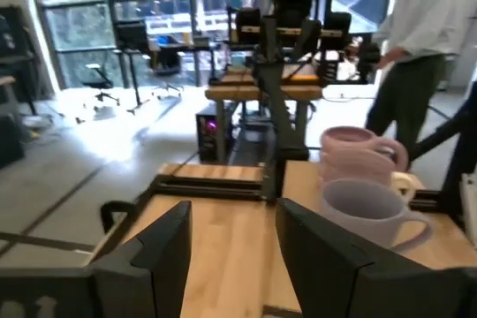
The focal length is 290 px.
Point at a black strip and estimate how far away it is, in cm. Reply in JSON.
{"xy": [64, 246], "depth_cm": 179.5}
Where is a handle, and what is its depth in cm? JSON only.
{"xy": [384, 142], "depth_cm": 44.8}
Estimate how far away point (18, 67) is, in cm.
329.1
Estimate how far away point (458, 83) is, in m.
3.838
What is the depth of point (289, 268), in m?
0.092
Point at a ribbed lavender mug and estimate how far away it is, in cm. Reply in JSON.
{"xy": [363, 207], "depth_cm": 35.2}
